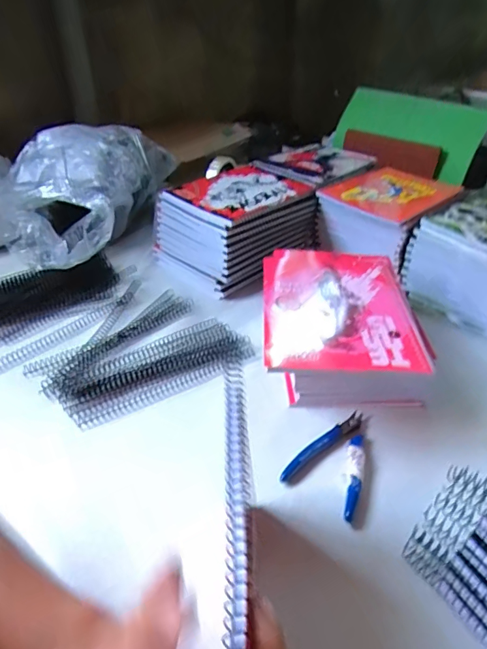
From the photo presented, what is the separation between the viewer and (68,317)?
59.1 cm

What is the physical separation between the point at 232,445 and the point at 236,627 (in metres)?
0.09

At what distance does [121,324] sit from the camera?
0.57 metres

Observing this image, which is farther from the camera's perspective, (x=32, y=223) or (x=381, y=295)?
(x=32, y=223)

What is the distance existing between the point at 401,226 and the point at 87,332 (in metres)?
0.44

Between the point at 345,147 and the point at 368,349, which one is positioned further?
the point at 345,147

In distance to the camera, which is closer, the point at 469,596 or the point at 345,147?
the point at 469,596

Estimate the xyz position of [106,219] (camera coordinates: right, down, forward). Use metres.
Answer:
(-0.159, -0.122, 0.510)

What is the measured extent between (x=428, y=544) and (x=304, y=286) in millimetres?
268

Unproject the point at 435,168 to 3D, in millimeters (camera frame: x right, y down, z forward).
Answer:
(357, -291, 818)

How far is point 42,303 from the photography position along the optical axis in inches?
23.30

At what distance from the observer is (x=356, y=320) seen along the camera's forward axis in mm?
435

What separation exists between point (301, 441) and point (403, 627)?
0.17 meters

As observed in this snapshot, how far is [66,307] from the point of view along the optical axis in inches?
23.62

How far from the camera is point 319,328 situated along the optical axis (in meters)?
0.43

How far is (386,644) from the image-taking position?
0.990 ft

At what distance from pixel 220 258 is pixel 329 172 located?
293mm

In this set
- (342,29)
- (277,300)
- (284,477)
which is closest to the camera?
(284,477)

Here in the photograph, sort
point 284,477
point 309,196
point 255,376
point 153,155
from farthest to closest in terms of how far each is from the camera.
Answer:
point 153,155 > point 309,196 > point 255,376 > point 284,477

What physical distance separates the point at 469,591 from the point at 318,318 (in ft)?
0.81

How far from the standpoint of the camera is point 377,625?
0.31 metres

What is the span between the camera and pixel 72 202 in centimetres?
50.0

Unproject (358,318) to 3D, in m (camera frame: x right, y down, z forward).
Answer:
(0.114, -0.006, 0.439)
